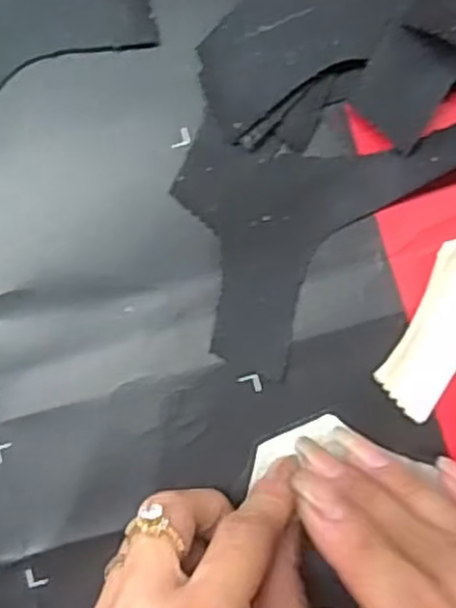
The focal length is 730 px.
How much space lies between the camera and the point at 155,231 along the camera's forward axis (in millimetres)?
270

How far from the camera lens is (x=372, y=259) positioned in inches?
10.83

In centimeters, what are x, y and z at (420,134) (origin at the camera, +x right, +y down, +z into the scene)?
(6.6, -6.0, 26.0)

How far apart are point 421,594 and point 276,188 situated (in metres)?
0.142

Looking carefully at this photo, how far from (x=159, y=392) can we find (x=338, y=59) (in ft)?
0.448

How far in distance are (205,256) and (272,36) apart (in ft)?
0.270

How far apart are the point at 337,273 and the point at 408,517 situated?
0.089m

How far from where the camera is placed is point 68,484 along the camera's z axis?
0.268 m

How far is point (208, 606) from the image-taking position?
0.671 ft

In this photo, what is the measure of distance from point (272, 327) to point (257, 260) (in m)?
0.026

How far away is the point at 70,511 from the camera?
267 mm

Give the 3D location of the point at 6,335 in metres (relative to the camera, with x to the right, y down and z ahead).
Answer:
(-0.084, 0.012, 0.269)

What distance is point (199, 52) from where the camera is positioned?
0.267 meters

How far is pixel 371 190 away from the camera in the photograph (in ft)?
0.887

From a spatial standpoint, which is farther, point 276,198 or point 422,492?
point 276,198

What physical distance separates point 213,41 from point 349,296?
106mm

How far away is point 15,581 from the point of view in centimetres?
26.6

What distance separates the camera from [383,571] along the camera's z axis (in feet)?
0.679

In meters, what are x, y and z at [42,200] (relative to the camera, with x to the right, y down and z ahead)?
(-0.070, -0.039, 0.268)
